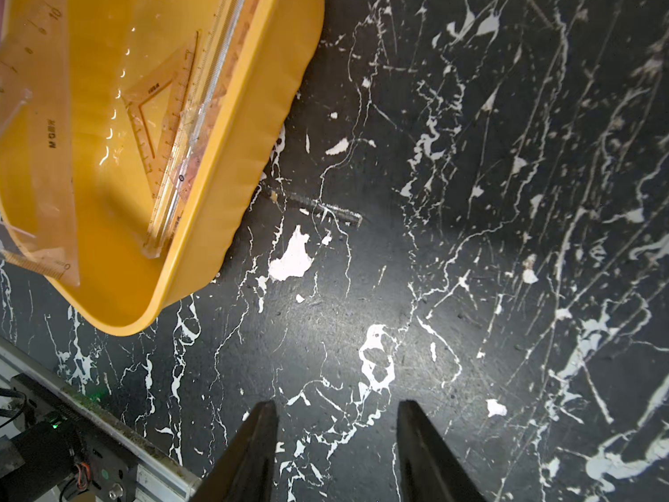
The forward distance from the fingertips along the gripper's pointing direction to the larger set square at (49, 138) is 152 millimeters.
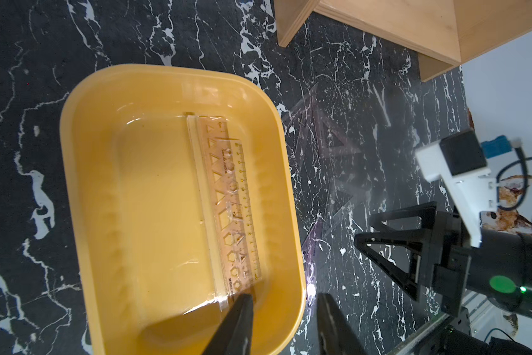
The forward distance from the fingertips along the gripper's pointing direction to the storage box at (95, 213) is 72 millimeters.
